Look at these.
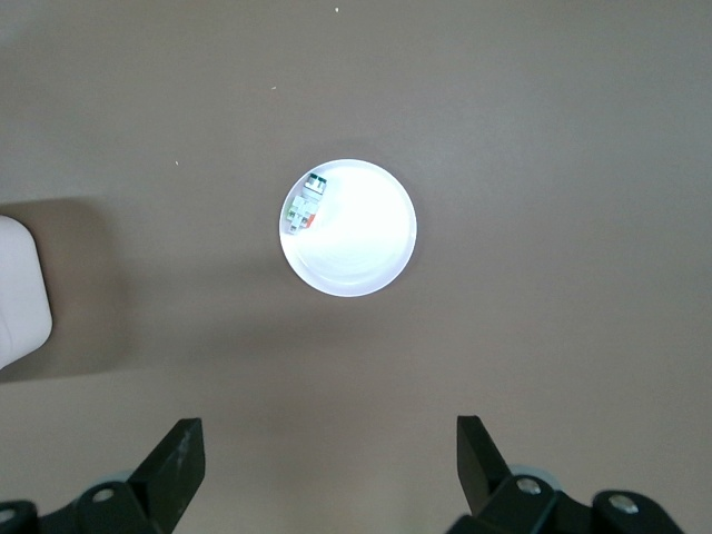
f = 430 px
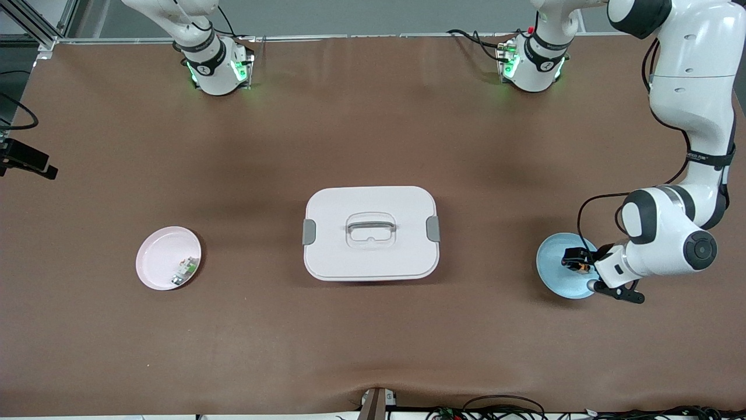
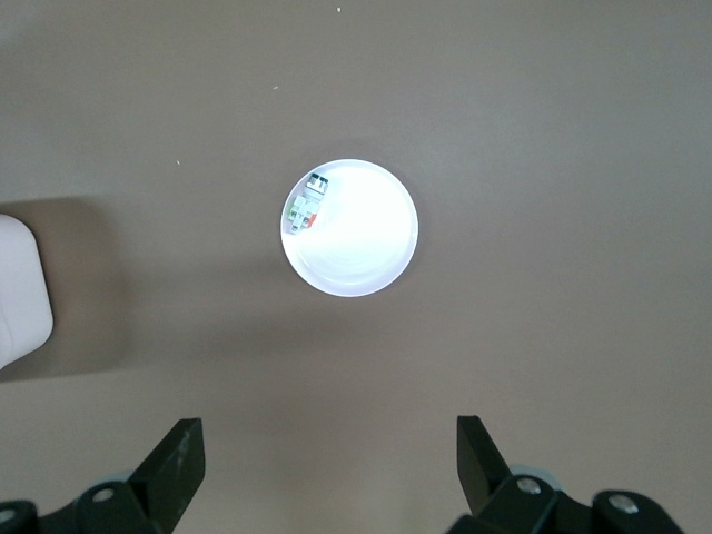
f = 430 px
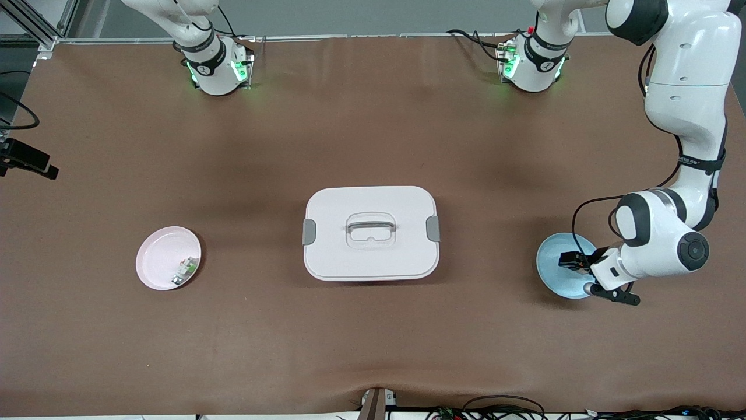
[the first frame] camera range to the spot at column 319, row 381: 24.6in
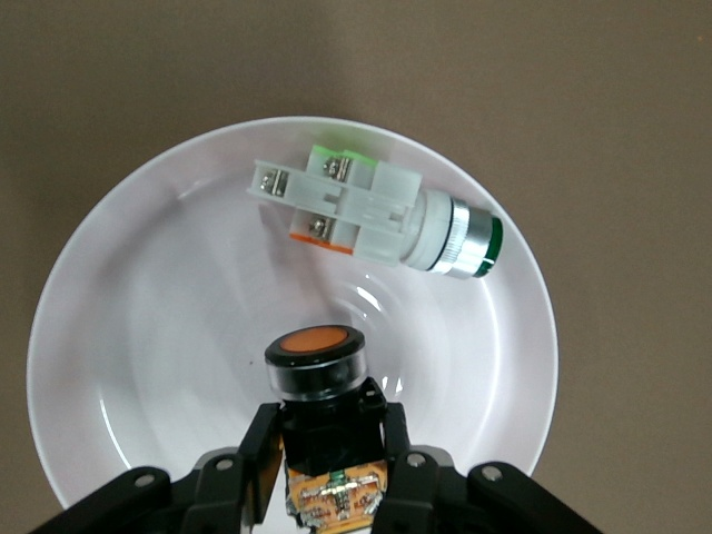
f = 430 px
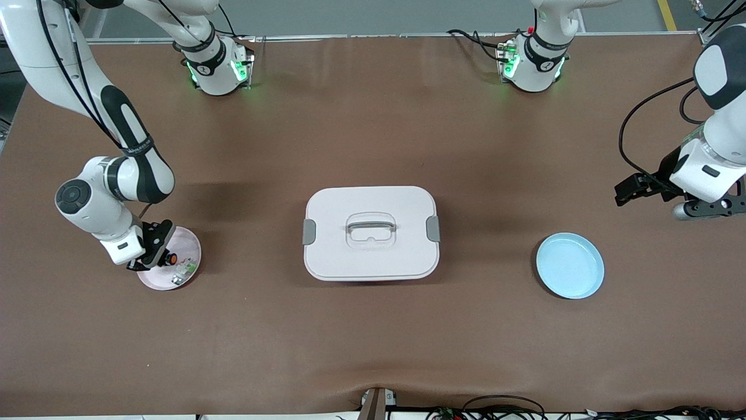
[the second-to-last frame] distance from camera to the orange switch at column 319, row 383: 5.4in
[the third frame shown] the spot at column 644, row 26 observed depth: 21.5in
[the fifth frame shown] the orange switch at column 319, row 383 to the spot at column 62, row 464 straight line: 3.7in
